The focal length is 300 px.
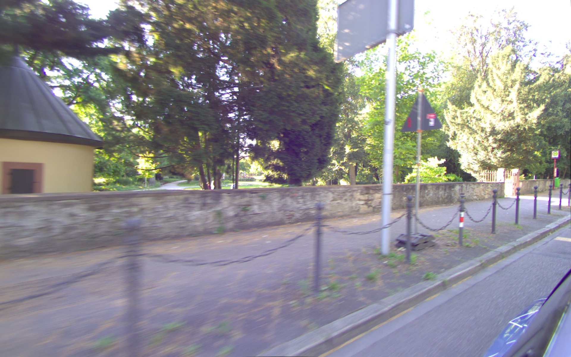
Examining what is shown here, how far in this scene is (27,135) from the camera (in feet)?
23.9

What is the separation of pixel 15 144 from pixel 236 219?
19.5ft

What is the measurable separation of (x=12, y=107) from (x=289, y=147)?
8445mm

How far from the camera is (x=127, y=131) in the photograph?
18505 millimetres

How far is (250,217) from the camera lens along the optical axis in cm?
665

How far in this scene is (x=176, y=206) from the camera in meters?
5.66

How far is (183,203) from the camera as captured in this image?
227 inches

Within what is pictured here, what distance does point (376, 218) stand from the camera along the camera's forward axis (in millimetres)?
8195

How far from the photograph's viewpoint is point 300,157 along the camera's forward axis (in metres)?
10.5

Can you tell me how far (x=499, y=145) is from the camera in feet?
69.3

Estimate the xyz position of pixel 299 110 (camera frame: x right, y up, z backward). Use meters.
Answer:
(0.46, 1.63, -7.73)

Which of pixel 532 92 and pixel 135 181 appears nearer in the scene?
pixel 532 92

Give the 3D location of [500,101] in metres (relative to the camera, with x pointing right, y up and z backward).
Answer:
(14.67, 4.78, -19.79)

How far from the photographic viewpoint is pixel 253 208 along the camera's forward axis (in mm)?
6709

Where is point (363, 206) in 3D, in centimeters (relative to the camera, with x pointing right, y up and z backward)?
(255, -94, -914)

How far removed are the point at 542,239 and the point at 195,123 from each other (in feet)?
28.3

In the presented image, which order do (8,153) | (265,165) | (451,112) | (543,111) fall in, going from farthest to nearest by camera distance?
(451,112) > (543,111) > (265,165) > (8,153)

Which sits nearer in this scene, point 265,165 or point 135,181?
point 265,165

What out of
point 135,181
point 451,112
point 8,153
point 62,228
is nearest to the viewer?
point 62,228

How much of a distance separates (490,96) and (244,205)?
2302 cm

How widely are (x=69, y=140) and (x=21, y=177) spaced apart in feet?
4.63

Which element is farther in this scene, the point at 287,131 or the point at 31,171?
the point at 287,131

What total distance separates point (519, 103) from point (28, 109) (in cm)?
2353
